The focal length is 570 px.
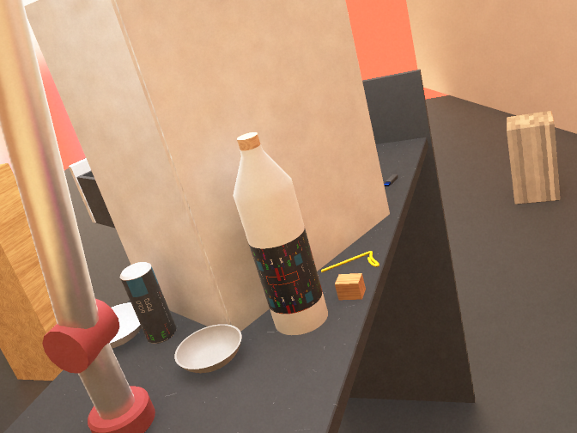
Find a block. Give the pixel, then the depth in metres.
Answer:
(350, 286), 0.916 metres

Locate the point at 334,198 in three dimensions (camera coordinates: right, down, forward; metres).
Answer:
(0.085, -0.034, 1.052)

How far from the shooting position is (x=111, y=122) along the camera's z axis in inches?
34.11

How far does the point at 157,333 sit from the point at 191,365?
0.112 metres

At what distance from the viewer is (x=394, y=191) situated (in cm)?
127.8

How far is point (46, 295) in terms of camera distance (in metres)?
2.549

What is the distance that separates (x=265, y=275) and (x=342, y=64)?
424 mm

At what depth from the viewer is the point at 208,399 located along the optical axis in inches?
31.22

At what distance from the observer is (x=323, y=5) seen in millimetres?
976

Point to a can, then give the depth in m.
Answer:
(148, 302), 0.923 m

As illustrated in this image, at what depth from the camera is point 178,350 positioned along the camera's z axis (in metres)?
0.874

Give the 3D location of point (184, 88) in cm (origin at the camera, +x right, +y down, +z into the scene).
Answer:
(-14.7, -18.1, 80.1)

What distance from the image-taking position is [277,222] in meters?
0.803

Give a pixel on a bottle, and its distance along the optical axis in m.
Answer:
(278, 240), 0.813 m

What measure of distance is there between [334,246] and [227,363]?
1.075 feet

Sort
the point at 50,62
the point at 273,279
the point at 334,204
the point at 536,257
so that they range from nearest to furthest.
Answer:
1. the point at 273,279
2. the point at 50,62
3. the point at 334,204
4. the point at 536,257

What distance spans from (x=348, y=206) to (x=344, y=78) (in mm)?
236

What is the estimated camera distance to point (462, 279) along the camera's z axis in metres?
2.580

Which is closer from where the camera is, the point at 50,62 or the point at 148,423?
the point at 148,423

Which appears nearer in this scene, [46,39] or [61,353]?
[61,353]

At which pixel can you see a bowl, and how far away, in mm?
(209,348), 898 mm
